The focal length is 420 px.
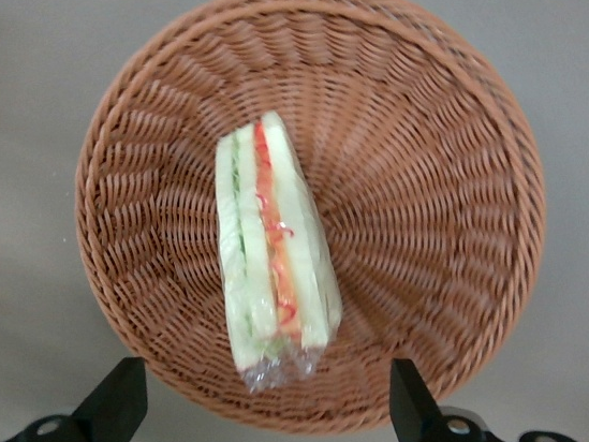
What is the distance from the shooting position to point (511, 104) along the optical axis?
22.8 centimetres

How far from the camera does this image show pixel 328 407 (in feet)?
0.989

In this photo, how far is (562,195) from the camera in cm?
28.9

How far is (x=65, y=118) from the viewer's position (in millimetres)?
308

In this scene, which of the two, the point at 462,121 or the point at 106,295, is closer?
the point at 462,121

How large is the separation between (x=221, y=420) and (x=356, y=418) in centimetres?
13.8

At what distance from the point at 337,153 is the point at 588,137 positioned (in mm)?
171

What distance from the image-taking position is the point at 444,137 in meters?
0.279

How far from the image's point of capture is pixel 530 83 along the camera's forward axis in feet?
0.897

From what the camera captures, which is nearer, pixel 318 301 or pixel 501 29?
pixel 318 301

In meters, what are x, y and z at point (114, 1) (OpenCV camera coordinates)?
(-0.121, -0.148, 0.285)

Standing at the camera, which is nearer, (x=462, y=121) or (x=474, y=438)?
(x=474, y=438)

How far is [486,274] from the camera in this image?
0.274 metres

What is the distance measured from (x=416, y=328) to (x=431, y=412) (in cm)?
20.5

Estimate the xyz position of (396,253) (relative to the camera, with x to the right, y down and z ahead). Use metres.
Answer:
(0.074, 0.024, 0.299)

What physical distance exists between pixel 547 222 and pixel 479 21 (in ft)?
0.482

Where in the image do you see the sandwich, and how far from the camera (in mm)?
[275,253], 217 mm

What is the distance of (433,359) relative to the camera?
286mm
